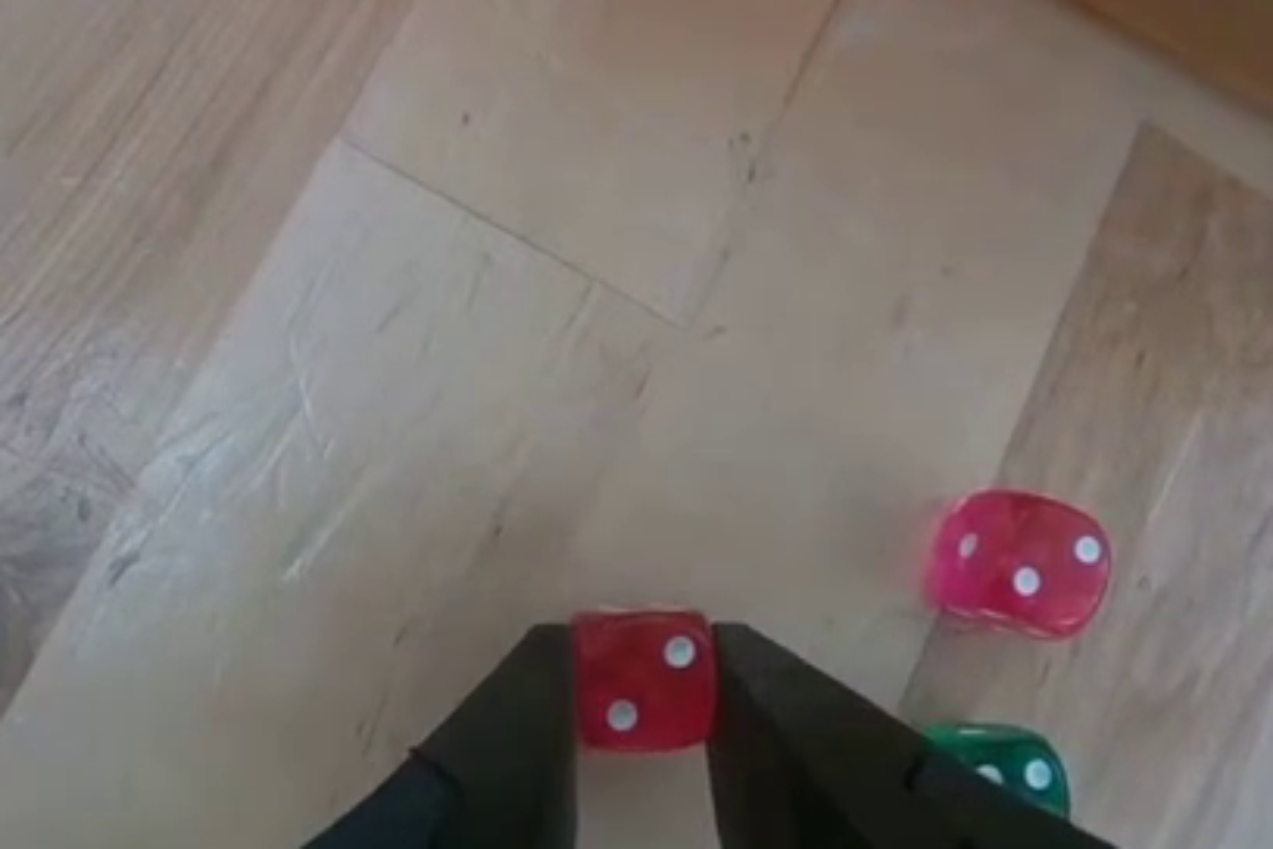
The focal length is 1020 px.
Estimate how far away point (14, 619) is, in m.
0.101
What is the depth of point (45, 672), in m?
0.102
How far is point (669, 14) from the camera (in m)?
0.119
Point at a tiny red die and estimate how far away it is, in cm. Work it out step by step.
Position in the image: (644, 647)
Opposite edges: (644, 613), (644, 750)
Apparent span = 750 − 613 = 137 px
Actual span ≈ 1.4 cm
Distance from the camera = focal length × actual span ÷ apparent span = 1020 × 1.4 ÷ 137 = 10.4 cm
